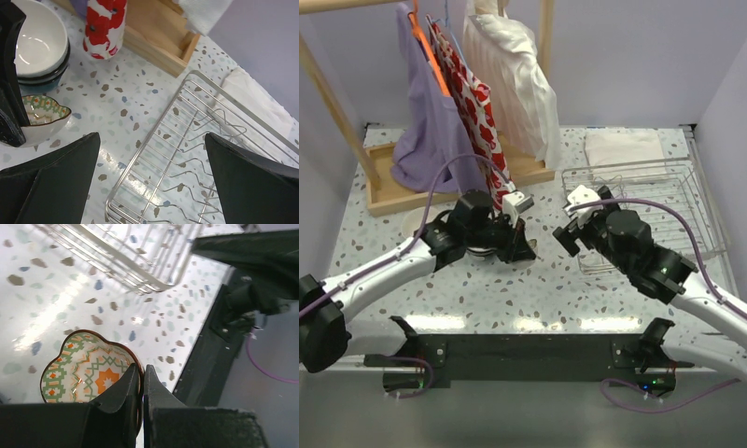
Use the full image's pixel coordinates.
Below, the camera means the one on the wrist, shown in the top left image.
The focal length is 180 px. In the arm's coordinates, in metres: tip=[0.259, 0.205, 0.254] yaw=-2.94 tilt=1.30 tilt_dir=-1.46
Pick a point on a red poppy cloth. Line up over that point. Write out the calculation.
Red poppy cloth: pixel (105, 28)
Going straight down, the gripper lands at: (112, 169)
Gap right in the image ~ -0.050 m
Gap up in the image ~ 0.187 m
Image right, in the arm's axes = (cos(yaw), sin(yaw)) = (cos(-2.94), sin(-2.94)) = (-0.980, -0.200)
Image up, in the arm's axes = (-sin(yaw), cos(yaw)) = (0.200, -0.980)
Move = gap right * image right + gap up * image up = -0.050 * (-0.980, -0.200) + 0.187 * (0.200, -0.980) = (0.086, -0.173) m
Target = tip + move = (0.259, 0.205) + (0.086, -0.173) = (0.345, 0.032) m
Distance to move = sqrt(0.086**2 + (-0.173)**2) = 0.193 m
Lined up before moving (within 0.02 m)? 0.193 >= 0.02, so no
